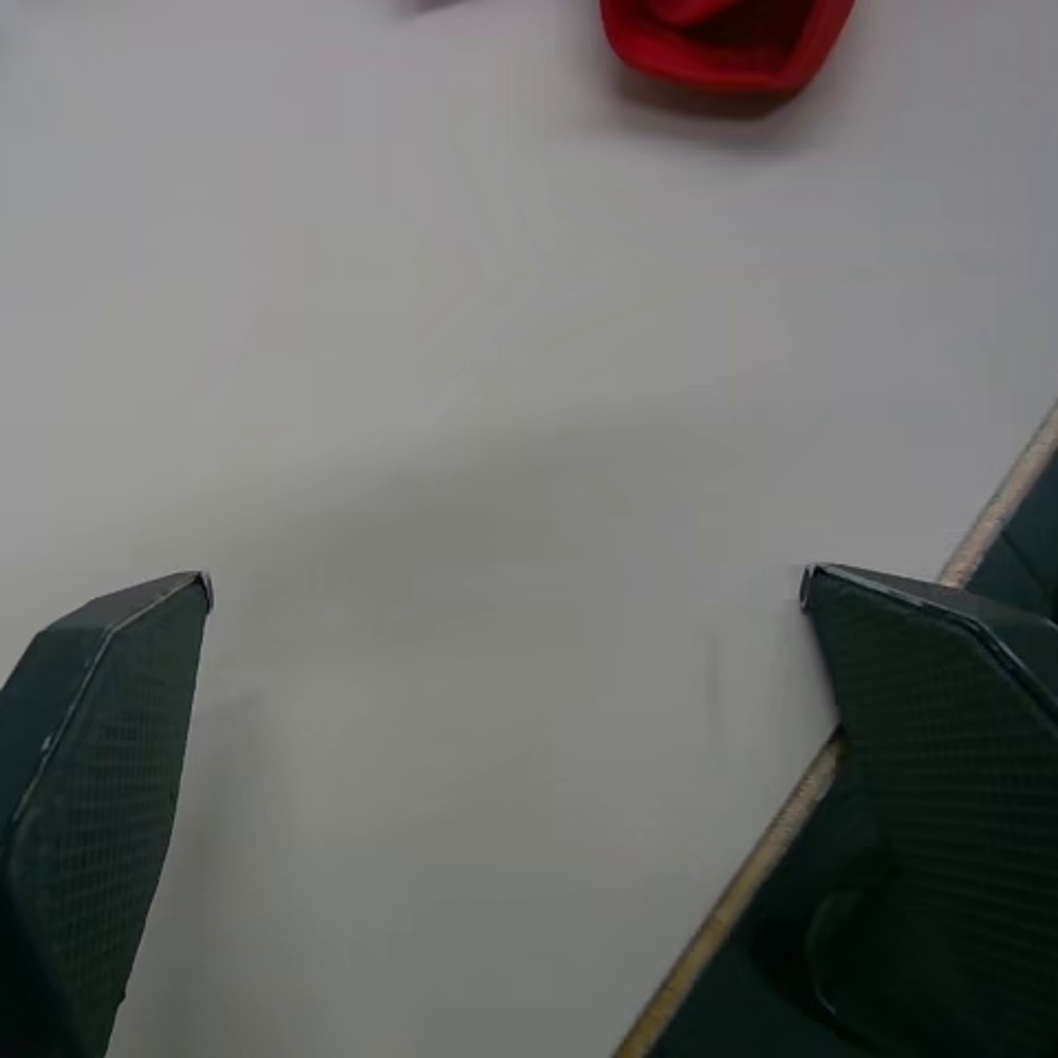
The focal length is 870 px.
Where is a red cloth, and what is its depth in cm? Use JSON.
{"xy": [713, 45], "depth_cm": 13.5}
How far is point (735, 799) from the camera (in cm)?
9.5
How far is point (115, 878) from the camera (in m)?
0.070
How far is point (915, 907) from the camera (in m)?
0.078
